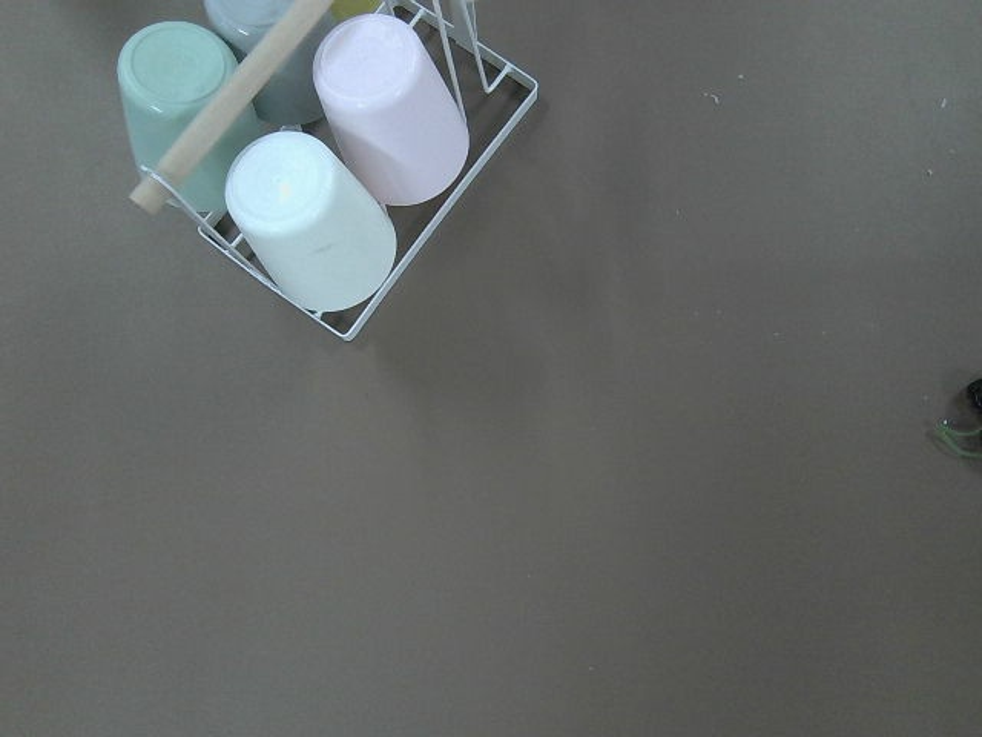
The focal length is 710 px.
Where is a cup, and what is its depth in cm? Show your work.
Location: (390, 108)
Endpoints: (335, 136), (444, 81)
Size in pixels = √((444 - 335)² + (136 - 81)²) = 122 px
Real size ≈ 6.3 cm
Distance from the camera = focal length · real size / size in pixels = 710 · 6.3 / 122 = 36.7 cm
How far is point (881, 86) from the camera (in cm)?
51.1
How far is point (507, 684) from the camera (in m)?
0.452
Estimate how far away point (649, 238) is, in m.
0.496
